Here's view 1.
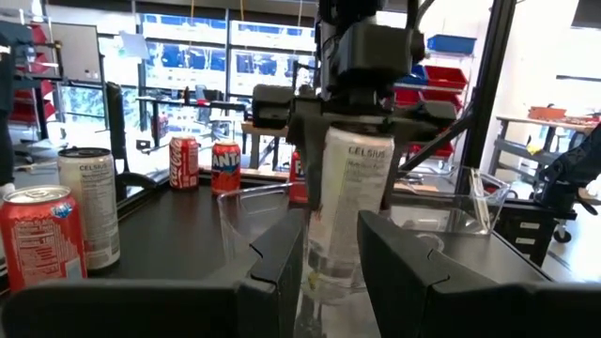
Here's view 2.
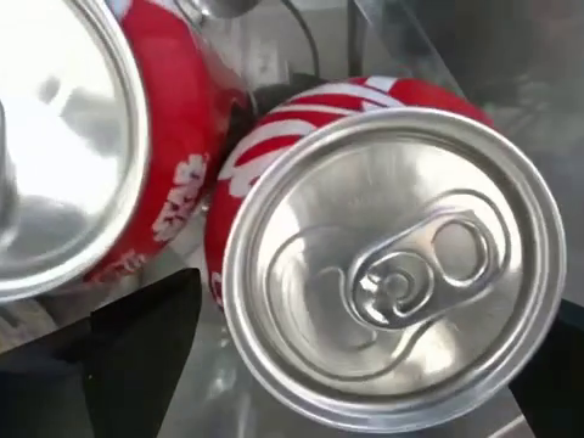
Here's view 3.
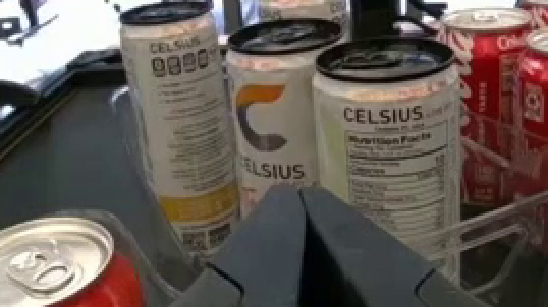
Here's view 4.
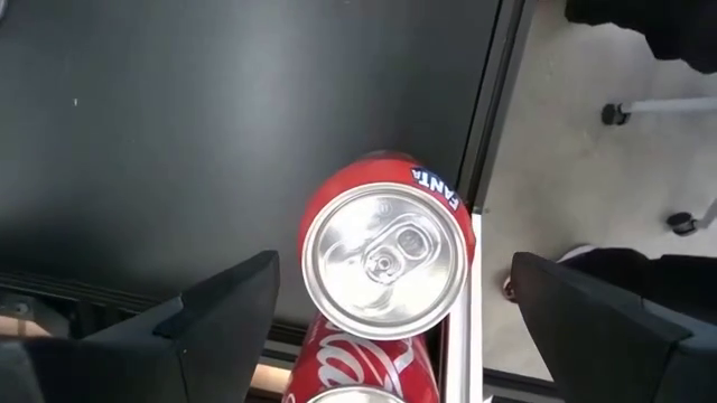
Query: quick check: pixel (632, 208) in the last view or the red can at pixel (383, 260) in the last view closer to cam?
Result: The red can at pixel (383, 260) in the last view.
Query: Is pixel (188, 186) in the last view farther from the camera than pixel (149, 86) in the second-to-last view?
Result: No.
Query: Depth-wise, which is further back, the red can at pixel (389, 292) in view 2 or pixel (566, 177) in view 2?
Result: Pixel (566, 177) in view 2.
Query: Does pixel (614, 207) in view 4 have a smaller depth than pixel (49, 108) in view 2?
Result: No.
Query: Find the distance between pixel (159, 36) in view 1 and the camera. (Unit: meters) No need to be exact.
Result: 4.4 m.
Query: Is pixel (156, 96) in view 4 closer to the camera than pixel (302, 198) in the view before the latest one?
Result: No.
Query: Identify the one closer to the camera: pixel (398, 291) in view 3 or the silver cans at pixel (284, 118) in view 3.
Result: Pixel (398, 291) in view 3.
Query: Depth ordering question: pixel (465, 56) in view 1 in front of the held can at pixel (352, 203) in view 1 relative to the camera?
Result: No.
